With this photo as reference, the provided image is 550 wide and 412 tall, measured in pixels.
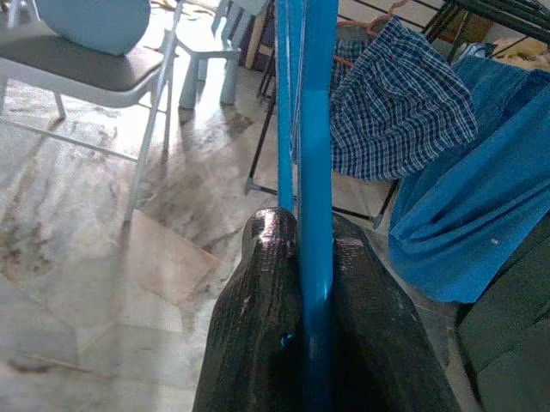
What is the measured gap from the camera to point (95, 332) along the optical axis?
764 mm

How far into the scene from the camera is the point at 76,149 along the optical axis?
3.653ft

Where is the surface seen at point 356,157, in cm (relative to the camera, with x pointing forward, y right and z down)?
(73.6, 16.5, -10.2)

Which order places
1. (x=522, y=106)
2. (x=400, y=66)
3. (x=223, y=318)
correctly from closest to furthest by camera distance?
(x=223, y=318) → (x=400, y=66) → (x=522, y=106)

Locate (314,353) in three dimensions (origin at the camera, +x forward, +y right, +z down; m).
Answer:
(0.061, 0.006, 0.026)

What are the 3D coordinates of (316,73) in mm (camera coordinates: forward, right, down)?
(64, 7, -24)

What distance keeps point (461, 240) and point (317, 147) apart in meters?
0.934

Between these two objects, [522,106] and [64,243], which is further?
[64,243]

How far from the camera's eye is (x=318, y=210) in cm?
6.4

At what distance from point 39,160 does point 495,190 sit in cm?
124.1

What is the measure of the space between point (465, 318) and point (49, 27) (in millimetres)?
1409

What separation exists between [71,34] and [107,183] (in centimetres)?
40.8

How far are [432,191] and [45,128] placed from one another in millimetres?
1194

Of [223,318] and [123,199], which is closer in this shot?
[223,318]

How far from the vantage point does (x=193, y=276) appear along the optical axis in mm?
939

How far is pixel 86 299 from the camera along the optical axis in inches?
31.72

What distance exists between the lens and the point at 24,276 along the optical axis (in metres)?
0.796

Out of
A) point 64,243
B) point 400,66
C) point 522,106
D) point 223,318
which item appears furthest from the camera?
point 64,243

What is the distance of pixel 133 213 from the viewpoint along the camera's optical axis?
40.11 inches

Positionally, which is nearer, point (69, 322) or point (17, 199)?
point (69, 322)

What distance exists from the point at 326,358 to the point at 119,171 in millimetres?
1179

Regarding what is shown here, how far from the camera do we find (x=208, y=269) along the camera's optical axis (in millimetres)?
970

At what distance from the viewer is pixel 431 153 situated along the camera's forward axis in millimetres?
642
